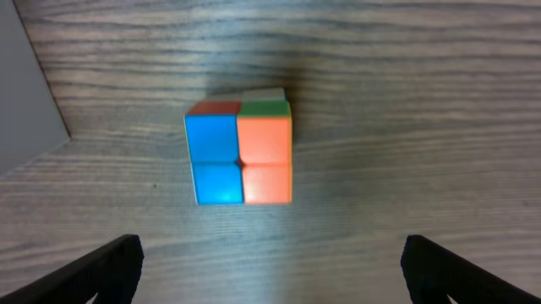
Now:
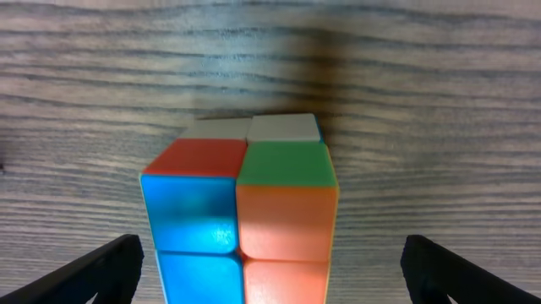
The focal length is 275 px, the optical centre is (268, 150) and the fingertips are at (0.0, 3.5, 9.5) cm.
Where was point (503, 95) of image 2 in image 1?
[401, 72]
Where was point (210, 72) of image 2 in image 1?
[216, 63]
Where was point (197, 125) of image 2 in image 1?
[207, 97]
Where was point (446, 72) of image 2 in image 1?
[364, 58]
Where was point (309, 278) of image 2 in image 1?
[279, 175]
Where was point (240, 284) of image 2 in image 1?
[240, 182]
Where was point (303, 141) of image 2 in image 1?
[274, 100]
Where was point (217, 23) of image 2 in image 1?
[220, 31]
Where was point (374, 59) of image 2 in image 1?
[318, 51]
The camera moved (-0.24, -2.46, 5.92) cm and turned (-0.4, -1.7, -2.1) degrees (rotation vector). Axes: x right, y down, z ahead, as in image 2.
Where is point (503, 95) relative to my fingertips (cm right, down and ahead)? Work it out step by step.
Match in image 1: (401, 72)
Lens distortion: small
With the camera's turn undone = (401, 72) rotated by (0.4, 1.7, 2.1) degrees = (414, 74)
Disparity in x = 414 - 503 = -89 px
Pixels from centre = 414 - 268 = 146 px
Depth = (focal length * move right - pixels from centre * move ahead) / disparity = (275 * (-0.24) - 146 * 5.92) / (-89) = (-66 - 864.32) / (-89) = -930.32 / (-89) = 10.5 cm
Right of the camera = (x - centre x) * depth / focal length = (503 - 268) * 10.5 / 275 = 9.0 cm
Down from the camera = (y - centre y) * depth / focal length = (95 - 150) * 10.5 / 275 = -2.1 cm
From the fingertips = (right, down, depth) - fingertips = (9.0, -2.1, 10.5) - (0.0, 3.5, 9.5) = (9.0, -5.6, 1.0) cm
If I closed now, would that point be between the fingertips? no
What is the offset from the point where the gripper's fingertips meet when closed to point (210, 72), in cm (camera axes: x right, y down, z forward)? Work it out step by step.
Match in image 1: (216, 63)
Lens distortion: small, but the shift is too small to rely on once the turn is undone
Depth by eye ≈ 10.5 cm
Right of the camera = (x - centre x) * depth / focal length = (210 - 268) * 10.5 / 275 = -2.2 cm
Down from the camera = (y - centre y) * depth / focal length = (72 - 150) * 10.5 / 275 = -3.0 cm
From the fingertips = (right, down, depth) - fingertips = (-2.2, -3.0, 10.5) - (0.0, 3.5, 9.5) = (-2.2, -6.5, 1.0) cm
If I closed now, would that point be between the fingertips? no
